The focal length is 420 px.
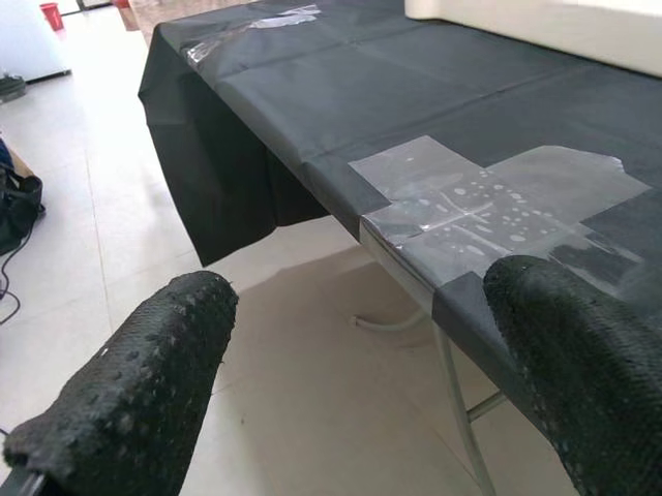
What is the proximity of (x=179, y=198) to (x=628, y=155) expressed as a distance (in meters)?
0.765

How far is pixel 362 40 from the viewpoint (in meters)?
0.401

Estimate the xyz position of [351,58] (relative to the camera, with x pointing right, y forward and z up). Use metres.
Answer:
(0.016, 0.368, 0.175)

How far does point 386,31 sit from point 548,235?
0.328 m

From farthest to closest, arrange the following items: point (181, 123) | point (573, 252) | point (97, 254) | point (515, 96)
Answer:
point (97, 254) > point (181, 123) > point (515, 96) > point (573, 252)

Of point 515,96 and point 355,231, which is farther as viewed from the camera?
point 515,96

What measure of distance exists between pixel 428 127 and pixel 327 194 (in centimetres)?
8.4

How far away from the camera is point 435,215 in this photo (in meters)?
0.194

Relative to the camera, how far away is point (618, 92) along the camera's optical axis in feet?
0.866

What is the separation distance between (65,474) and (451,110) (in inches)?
10.97

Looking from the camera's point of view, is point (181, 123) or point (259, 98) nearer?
point (259, 98)

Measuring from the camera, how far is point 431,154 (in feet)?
0.771

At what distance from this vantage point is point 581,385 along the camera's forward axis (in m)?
0.067

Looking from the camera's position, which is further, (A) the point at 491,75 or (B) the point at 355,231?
(A) the point at 491,75

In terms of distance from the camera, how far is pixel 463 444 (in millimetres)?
749

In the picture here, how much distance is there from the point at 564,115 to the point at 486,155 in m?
0.069

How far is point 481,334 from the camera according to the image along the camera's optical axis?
0.143 metres

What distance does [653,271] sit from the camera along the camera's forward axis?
154 mm

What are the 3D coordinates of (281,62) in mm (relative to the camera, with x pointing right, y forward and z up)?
(-48, 382, 178)

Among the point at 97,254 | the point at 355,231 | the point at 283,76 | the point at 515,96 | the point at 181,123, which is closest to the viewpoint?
the point at 355,231

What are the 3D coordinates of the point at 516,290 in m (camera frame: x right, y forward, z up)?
(0.039, 0.088, -0.008)

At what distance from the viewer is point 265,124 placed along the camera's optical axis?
0.302m

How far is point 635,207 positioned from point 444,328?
0.105 meters
